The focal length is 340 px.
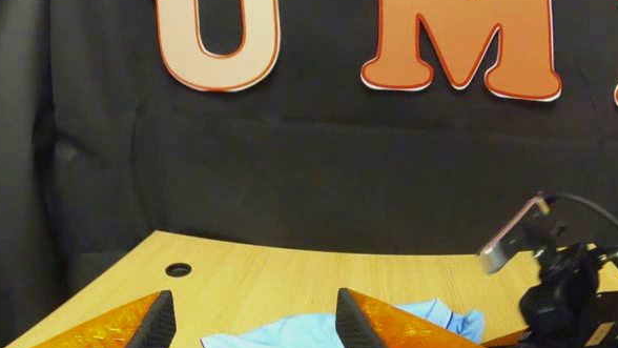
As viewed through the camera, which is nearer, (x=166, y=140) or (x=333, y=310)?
(x=333, y=310)

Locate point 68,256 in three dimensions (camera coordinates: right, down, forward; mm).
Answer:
(-581, 248, 658)

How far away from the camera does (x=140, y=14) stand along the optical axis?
0.581m

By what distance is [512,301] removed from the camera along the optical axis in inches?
19.88

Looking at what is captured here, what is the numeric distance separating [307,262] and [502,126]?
0.483 metres

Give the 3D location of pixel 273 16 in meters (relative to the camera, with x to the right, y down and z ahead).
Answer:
(-0.052, -0.311, 0.526)

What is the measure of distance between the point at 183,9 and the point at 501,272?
893 mm

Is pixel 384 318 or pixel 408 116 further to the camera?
pixel 408 116

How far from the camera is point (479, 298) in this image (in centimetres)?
53.1

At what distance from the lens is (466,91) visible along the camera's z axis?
51.4cm

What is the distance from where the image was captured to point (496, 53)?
0.467 m

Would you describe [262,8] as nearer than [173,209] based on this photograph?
Yes

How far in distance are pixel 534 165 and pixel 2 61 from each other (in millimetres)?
1103

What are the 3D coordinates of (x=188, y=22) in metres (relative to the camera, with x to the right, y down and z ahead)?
(-0.226, -0.336, 0.564)

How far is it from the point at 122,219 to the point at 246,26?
0.598 meters

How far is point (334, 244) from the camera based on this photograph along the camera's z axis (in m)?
0.713

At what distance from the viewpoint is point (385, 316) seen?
129 millimetres

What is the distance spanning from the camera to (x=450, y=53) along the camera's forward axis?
0.485 m

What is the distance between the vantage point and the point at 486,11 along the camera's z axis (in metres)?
0.437

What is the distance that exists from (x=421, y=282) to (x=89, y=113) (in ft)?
2.674

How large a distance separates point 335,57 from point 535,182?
487 mm
